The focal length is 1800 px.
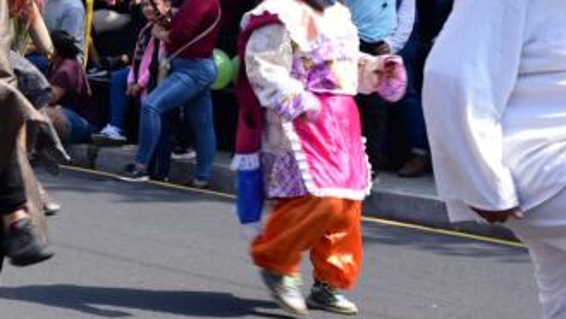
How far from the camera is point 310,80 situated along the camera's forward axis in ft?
28.2

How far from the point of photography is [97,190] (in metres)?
13.0

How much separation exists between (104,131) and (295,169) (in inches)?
255

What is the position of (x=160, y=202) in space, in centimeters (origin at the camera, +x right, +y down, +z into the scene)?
(-85, 30, 1251)

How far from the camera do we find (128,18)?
51.2 ft

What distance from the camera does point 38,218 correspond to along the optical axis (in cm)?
717

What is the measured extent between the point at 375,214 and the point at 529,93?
7.63m

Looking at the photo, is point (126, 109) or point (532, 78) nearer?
point (532, 78)

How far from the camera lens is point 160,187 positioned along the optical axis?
13.5 m

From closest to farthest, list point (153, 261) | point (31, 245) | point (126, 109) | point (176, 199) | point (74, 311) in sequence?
point (31, 245)
point (74, 311)
point (153, 261)
point (176, 199)
point (126, 109)

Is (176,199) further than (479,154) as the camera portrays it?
Yes

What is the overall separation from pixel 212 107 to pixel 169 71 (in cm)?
79

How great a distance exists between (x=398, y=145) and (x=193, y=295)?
4.92 metres

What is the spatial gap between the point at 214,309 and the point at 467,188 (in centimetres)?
394

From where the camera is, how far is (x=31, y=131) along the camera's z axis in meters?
7.37

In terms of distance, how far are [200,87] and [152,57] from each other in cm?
61

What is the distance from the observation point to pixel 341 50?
8626 millimetres

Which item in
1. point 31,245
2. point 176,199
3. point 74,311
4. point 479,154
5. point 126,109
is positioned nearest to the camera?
point 479,154

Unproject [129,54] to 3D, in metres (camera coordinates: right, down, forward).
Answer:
(-1.32, -0.90, 15.52)

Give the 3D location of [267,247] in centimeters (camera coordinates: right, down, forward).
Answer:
(-7, 41, 857)

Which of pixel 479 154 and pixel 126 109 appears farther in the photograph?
pixel 126 109

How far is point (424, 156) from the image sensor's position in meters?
13.4

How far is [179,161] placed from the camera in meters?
14.0
